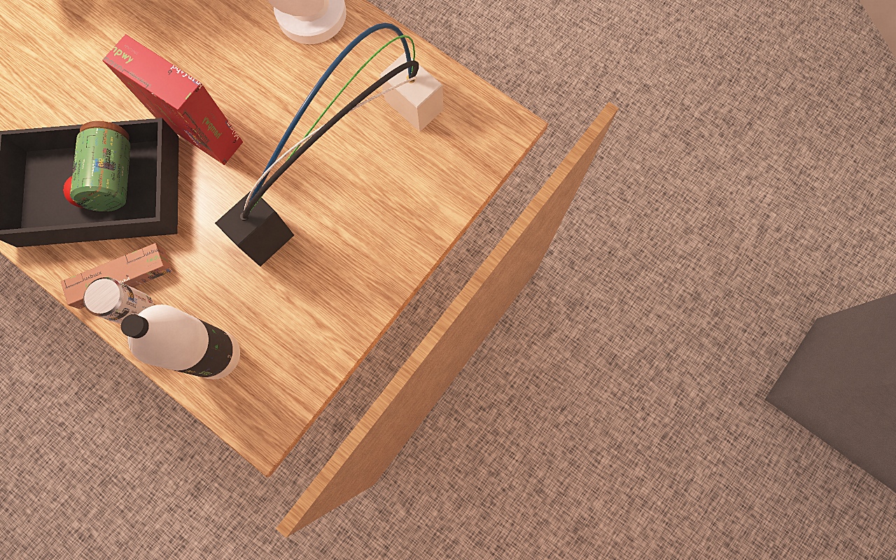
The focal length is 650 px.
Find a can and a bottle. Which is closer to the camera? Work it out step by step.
Can: at (114, 299), depth ≈ 105.9 cm
Bottle: at (180, 342), depth ≈ 92.2 cm
Depths: 92.2 < 105.9
Closer: bottle
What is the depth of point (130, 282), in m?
1.165
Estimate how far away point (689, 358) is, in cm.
206.1
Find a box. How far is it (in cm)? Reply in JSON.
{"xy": [173, 98], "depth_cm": 103.9}
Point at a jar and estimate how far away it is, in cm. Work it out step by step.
Location: (101, 166)
Endpoints: (96, 210), (106, 121)
Size in pixels = √((106 − 96)² + (210 − 121)²) = 90 px
Physical size ≈ 15.8 cm
Depth = focal length × physical size / size in pixels = 650 × 15.8 / 90 = 114.1 cm
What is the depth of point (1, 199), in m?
1.166
